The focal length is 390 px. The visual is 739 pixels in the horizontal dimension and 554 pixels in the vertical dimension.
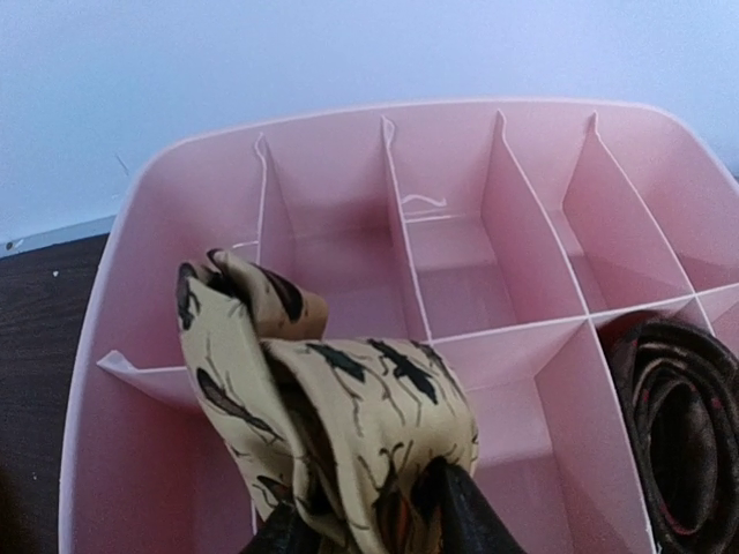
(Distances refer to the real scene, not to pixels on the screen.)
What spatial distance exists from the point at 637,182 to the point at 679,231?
43 mm

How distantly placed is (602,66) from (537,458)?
257 mm

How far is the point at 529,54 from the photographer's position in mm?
210

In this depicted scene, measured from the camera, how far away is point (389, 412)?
68 mm

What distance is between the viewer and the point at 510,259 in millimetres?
198

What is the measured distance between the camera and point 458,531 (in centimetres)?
6.4

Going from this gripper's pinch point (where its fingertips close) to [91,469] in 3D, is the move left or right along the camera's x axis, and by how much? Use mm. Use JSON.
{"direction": "left", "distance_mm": 101}

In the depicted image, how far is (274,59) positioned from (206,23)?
0.161 ft

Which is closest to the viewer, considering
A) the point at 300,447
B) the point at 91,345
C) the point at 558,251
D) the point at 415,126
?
the point at 300,447

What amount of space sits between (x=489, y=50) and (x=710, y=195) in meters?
0.16

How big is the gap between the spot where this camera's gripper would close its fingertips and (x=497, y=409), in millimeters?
99

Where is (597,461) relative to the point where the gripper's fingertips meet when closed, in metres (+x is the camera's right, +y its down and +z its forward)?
(0.082, 0.013, 0.029)

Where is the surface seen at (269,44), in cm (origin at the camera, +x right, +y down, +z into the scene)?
(-6.6, -14.6, 19.5)

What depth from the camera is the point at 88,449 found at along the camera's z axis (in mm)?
100

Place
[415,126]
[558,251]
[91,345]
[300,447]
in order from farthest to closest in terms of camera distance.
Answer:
[415,126] > [558,251] > [91,345] > [300,447]

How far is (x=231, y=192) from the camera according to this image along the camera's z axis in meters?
0.20

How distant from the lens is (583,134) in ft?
0.61

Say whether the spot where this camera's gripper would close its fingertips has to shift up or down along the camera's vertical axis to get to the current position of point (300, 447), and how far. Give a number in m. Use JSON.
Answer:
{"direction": "up", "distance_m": 0.024}

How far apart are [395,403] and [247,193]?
0.540ft

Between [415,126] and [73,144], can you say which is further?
[73,144]

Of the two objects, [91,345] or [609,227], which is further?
[609,227]

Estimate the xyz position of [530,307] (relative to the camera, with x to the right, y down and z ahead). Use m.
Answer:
(0.074, 0.009, 0.181)

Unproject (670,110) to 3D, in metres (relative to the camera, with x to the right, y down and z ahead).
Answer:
(0.243, -0.149, 0.239)

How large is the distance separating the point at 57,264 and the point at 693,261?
0.45m

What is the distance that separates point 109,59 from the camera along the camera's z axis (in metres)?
0.18

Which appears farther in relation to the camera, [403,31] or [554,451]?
[403,31]

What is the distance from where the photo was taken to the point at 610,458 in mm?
114
